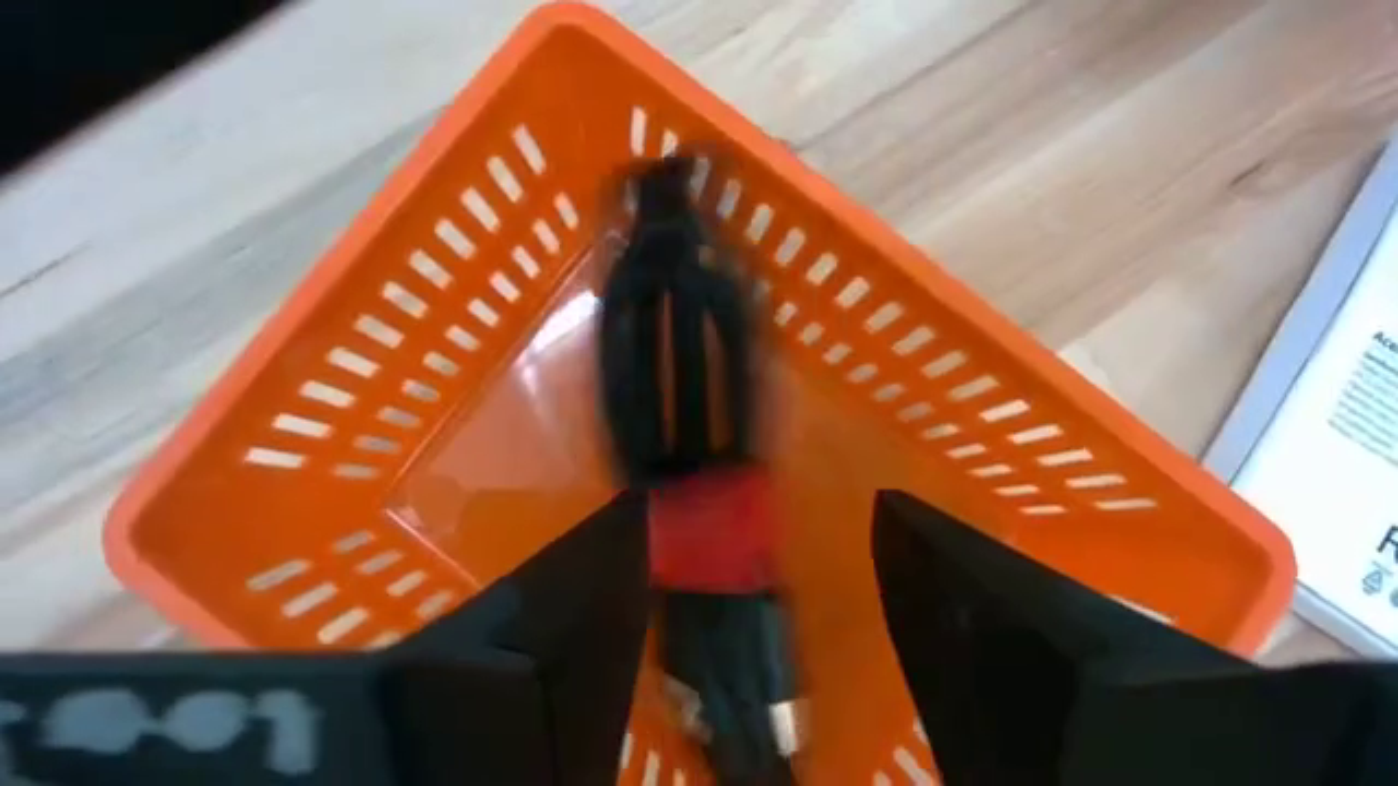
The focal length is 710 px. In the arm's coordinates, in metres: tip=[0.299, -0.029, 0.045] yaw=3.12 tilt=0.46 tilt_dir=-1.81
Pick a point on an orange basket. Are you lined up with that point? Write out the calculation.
Orange basket: at (385, 457)
Spot straight below the gripper: (754, 517)
Gap right in the image ≈ -0.075 m
Gap up in the image ≈ 0.011 m
Image right, in the arm's axes = (cos(yaw), sin(yaw)) = (cos(3.12), sin(3.12)) = (-1.000, 0.022)
Image up, in the arm's axes = (-sin(yaw), cos(yaw)) = (-0.022, -1.000)
Move = gap right * image right + gap up * image up = -0.075 * (-1.000, 0.022) + 0.011 * (-0.022, -1.000) = (0.075, -0.013) m
Goal = tip + move = (0.299, -0.029) + (0.075, -0.013) = (0.374, -0.042) m
Length of the move = sqrt(0.075^2 + (-0.013)^2) = 0.076 m
Lined up (within 0.02 m)? 0.076 >= 0.02, so no
